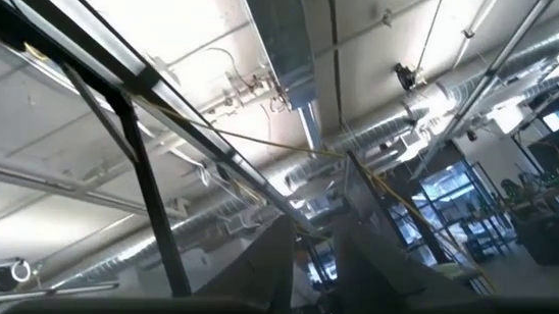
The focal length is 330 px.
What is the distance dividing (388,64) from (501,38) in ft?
5.031

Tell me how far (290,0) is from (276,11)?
0.103 m

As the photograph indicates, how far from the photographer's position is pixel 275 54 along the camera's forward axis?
2.366m

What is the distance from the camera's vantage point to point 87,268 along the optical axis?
4484 mm

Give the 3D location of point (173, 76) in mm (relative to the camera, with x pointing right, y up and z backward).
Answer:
(-847, 642, -2691)

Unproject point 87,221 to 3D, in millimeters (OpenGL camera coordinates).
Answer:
(-2371, -801, -4068)

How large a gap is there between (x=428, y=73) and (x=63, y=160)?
4114 mm

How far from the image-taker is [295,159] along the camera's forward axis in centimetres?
461.7

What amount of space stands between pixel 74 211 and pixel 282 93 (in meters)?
2.780

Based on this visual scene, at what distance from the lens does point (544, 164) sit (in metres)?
4.294

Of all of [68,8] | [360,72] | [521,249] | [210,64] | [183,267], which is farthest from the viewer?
[521,249]

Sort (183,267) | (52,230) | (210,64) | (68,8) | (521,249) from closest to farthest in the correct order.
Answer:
(183,267), (68,8), (210,64), (52,230), (521,249)

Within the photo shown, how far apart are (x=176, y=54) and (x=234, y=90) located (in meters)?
0.684

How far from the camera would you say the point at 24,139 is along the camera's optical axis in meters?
2.705

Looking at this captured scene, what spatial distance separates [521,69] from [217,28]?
3.743m

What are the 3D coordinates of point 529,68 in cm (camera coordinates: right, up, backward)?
(309.2, 108.8, -401.3)

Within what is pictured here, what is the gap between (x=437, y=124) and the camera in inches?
192.21

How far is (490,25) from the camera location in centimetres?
363.0

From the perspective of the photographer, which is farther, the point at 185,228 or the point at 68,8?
the point at 185,228

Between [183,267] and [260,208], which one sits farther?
[260,208]

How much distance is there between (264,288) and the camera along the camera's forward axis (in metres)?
0.061

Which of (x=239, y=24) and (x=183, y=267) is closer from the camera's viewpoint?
(x=183, y=267)

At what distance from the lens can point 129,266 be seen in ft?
15.788
